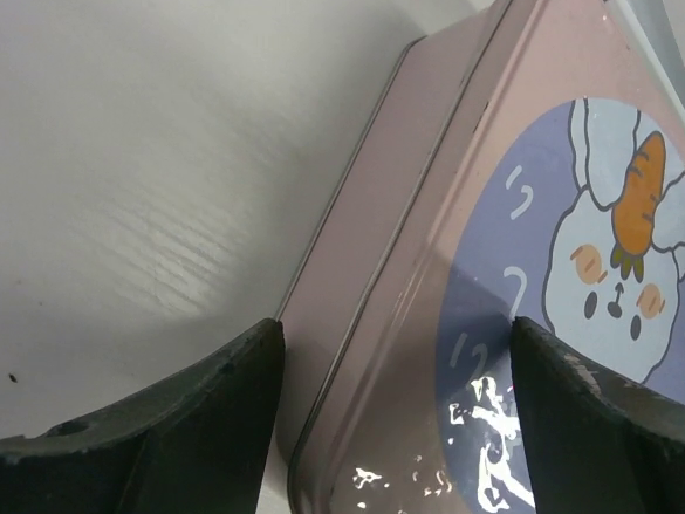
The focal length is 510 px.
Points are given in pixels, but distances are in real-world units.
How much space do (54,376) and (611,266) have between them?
175 millimetres

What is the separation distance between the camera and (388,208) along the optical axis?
145 millimetres

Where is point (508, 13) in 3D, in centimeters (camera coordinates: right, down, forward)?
(5.1, -7.4, 14.9)

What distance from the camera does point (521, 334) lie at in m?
0.124

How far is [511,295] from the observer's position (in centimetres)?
14.3

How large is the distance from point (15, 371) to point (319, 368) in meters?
0.073

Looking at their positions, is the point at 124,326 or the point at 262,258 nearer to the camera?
the point at 124,326

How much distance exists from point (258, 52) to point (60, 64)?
0.055 m

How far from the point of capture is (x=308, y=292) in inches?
6.25

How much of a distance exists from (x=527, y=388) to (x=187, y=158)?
11.4 centimetres

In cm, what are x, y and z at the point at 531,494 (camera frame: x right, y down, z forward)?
(5.9, 7.4, 15.1)

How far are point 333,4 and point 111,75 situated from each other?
8.0cm

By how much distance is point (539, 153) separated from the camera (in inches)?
5.73

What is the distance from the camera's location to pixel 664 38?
280mm

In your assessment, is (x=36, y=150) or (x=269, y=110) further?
(x=269, y=110)

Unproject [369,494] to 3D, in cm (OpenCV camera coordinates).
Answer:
(0.7, 5.6, 11.9)

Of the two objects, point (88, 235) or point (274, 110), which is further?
point (274, 110)

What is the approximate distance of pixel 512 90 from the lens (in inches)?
5.37

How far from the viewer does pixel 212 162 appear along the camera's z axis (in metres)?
0.157

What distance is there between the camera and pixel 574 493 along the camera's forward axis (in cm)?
8.7

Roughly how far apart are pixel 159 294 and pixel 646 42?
0.938ft
